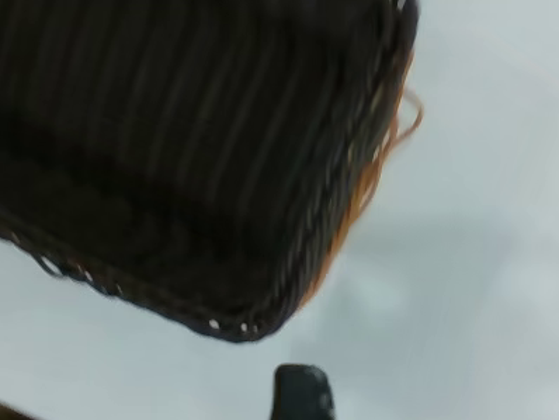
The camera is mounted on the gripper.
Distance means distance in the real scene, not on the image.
The vector from the point at [177, 184] to the point at [468, 127] has a length of 19.5cm.
The vector from the point at [266, 374] to the point at [216, 158] has a length of 15.0cm.
The vector from the point at [438, 35] to the point at [90, 346] has a length of 31.5cm.
The depth of the point at [136, 371] is 58.4cm.
Along the camera's viewing axis, the point at [468, 127] is 57.3cm out.
The point at [90, 346] sits 58.6cm from the camera.
